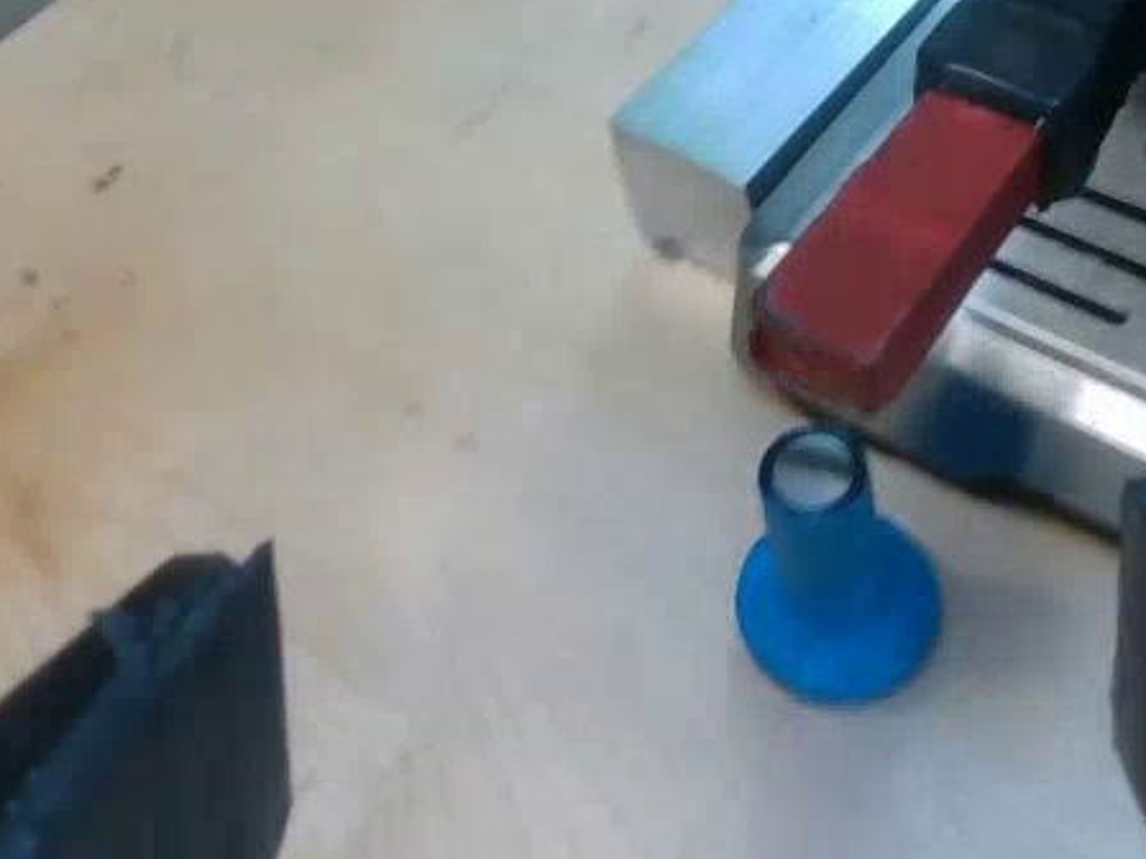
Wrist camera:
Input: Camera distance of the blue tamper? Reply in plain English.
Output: About 354 mm.
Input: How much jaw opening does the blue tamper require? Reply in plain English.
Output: Maybe 47 mm.
